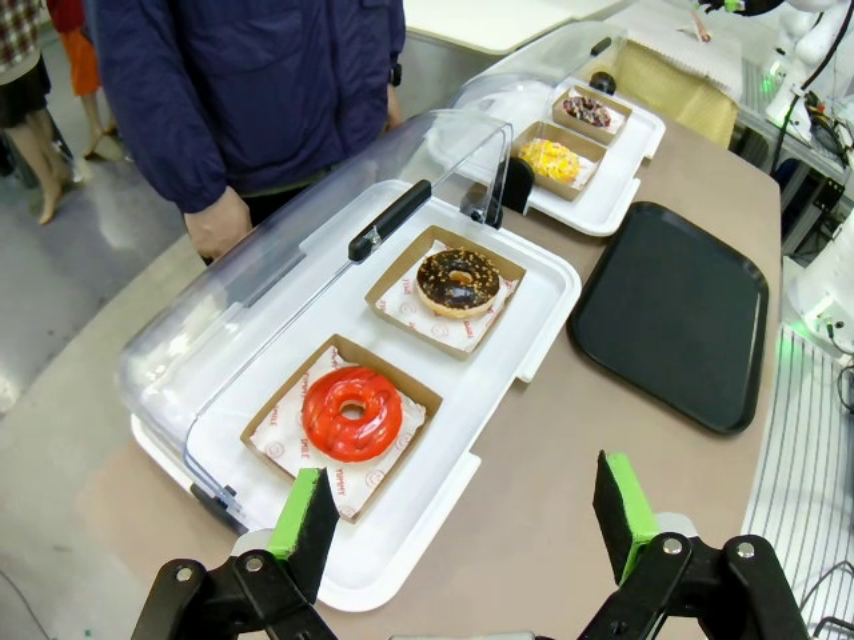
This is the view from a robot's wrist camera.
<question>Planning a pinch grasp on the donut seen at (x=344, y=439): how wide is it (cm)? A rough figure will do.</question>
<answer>About 9 centimeters across.</answer>
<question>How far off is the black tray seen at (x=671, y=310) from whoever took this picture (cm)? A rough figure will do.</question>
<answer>That's 58 centimeters.</answer>
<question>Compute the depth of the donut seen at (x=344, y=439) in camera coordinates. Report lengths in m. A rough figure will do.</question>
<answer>0.41 meters or so.</answer>
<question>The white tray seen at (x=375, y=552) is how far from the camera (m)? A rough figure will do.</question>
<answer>About 0.38 meters from the camera.</answer>
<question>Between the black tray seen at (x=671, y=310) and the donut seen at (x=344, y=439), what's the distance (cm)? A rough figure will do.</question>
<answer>About 45 centimeters, straight-line.</answer>
